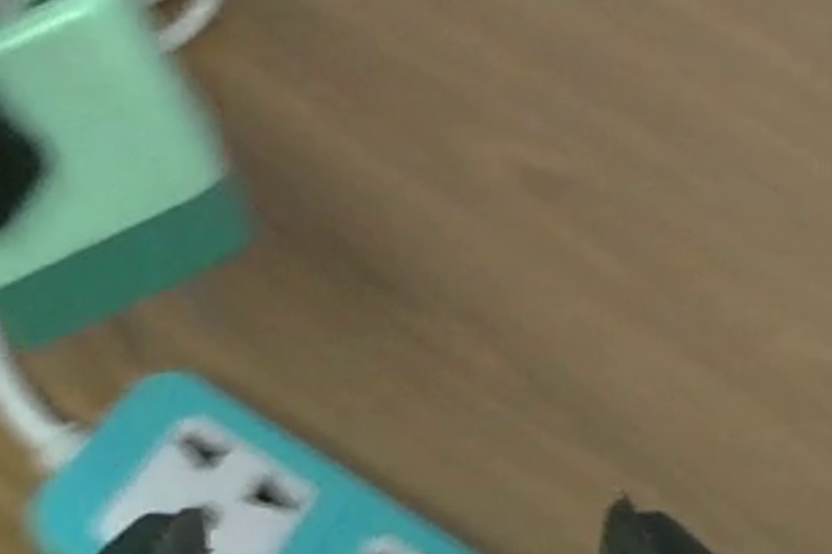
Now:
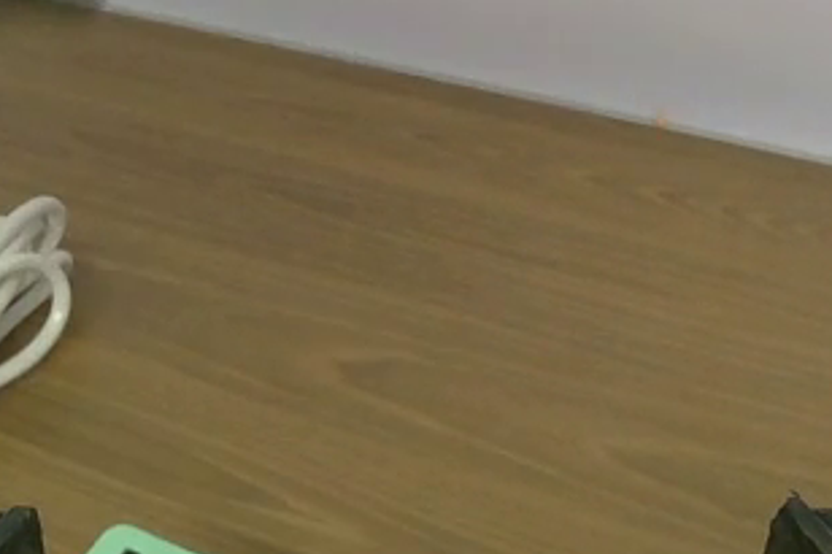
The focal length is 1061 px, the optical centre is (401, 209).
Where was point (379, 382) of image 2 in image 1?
[555, 198]
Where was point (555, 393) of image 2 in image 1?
[754, 272]
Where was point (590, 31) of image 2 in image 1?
out of view
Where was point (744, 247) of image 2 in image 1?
out of view
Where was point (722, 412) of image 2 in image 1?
out of view
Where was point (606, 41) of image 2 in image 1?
out of view
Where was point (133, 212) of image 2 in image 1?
out of view
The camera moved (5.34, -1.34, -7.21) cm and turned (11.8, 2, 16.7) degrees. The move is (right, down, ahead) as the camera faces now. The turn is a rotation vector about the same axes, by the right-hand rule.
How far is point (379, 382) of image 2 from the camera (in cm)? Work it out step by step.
Same point in image 1: (555, 198)
Lens distortion: small
With the camera's turn undone = (555, 198) rotated by (-11.8, -2, -16.7) degrees = (542, 376)
Shift in x = 542 - 379 = 163 px
Pixels from centre = 542 - 401 = 141 px
Depth = (focal length × move right - pixels from centre × move ahead) / shift = (1061 × 5.34 - 141 × (-7.21)) / 163 = (5665.74 - (-1016.61)) / 163 = 6682.35 / 163 = 41.0 cm
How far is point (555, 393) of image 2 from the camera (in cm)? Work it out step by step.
Same point in image 1: (754, 272)
Lens distortion: small
With the camera's turn undone = (754, 272) rotated by (-11.8, -2, -16.7) degrees = (757, 390)
Shift in x = 757 - 555 = 202 px
Pixels from centre = 757 - 401 = 356 px
Depth = (focal length × move right - pixels from centre × move ahead) / shift = (1061 × 5.34 - 356 × (-7.21)) / 202 = (5665.74 - (-2566.76)) / 202 = 8232.5 / 202 = 40.8 cm
